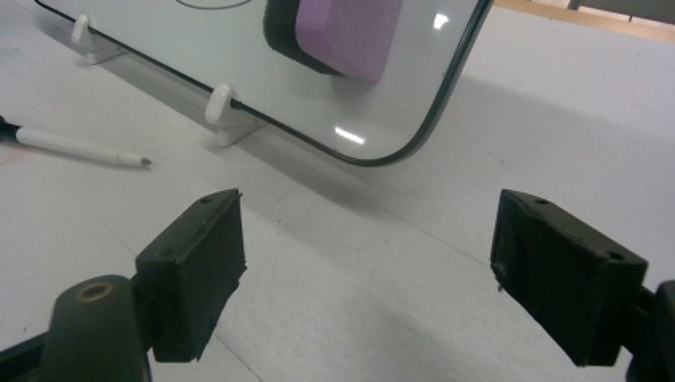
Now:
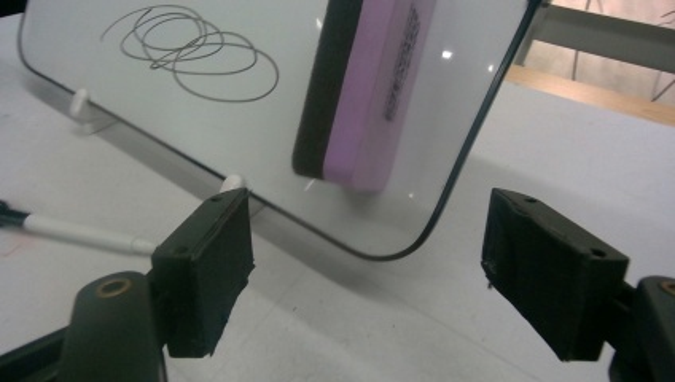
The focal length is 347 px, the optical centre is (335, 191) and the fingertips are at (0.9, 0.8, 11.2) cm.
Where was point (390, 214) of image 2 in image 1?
[385, 113]
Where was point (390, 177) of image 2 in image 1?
[385, 70]
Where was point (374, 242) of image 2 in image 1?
[366, 144]
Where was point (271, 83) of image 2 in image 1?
out of view
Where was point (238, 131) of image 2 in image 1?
[226, 39]
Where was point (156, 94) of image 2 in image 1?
[150, 11]
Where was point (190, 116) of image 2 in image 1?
[180, 30]
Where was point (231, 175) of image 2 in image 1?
[219, 86]
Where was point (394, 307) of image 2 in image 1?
[389, 224]
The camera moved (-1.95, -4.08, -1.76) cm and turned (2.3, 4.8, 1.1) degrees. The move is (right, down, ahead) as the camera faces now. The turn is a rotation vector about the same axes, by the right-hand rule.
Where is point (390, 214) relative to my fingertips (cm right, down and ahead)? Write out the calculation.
In image 1: (385, 113)
Lens distortion: small
With the camera's turn undone = (385, 113) rotated by (-2.3, -4.8, -1.1) degrees = (354, 127)
Disparity in y = 127 - 214 = -87 px
Pixels from centre = 127 - 191 = -64 px
Depth = (focal length * move down - pixels from centre * move ahead) / disparity = (347 * (-4.08) - (-64) * (-1.76)) / (-87) = (-1415.76 - 112.64) / (-87) = -1528.4 / (-87) = 17.6 cm
Right of the camera = (x - centre x) * depth / focal length = (390 - 335) * 17.6 / 347 = 2.8 cm
Down from the camera = (y - centre y) * depth / focal length = (214 - 191) * 17.6 / 347 = 1.2 cm
Offset = (right, down, depth) - fingertips = (2.8, 1.2, 17.6) - (0.9, 0.8, 11.2) = (1.9, 0.4, 6.4) cm
Is that point where the fingertips would close? no
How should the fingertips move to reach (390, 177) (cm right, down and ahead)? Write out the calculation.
In image 1: (385, 70)
Lens distortion: small
With the camera's turn undone = (385, 70) rotated by (-2.3, -4.8, -1.1) degrees = (353, 86)
Disparity in y = 86 - 177 = -91 px
Pixels from centre = 86 - 191 = -105 px
Depth = (focal length * move down - pixels from centre * move ahead) / disparity = (347 * (-4.08) - (-105) * (-1.76)) / (-91) = (-1415.76 - 184.8) / (-91) = -1600.56 / (-91) = 17.6 cm
Right of the camera = (x - centre x) * depth / focal length = (390 - 335) * 17.6 / 347 = 2.8 cm
Down from the camera = (y - centre y) * depth / focal length = (177 - 191) * 17.6 / 347 = -0.7 cm
Offset = (right, down, depth) - fingertips = (2.8, -0.7, 17.6) - (0.9, 0.8, 11.2) = (1.9, -1.5, 6.4) cm
Is that point where the fingertips would close? no
